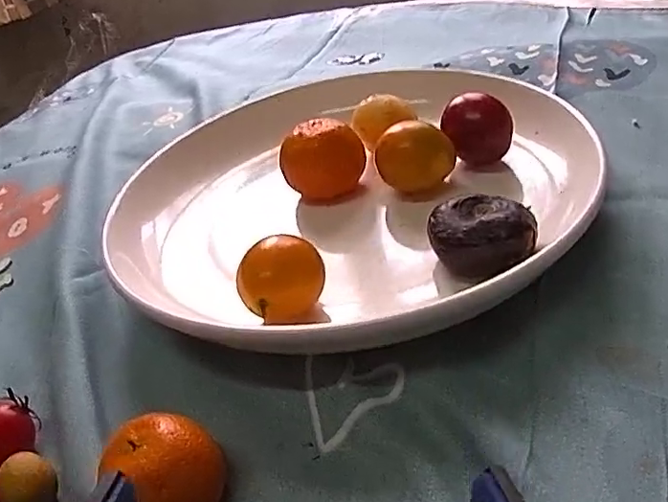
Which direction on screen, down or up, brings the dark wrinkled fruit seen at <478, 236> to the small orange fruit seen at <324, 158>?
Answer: Up
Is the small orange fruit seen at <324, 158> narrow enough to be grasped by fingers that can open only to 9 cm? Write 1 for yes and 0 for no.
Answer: 1
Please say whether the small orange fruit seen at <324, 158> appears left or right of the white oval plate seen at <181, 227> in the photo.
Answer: Right
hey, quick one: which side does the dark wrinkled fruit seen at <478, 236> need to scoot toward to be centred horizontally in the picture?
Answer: Left
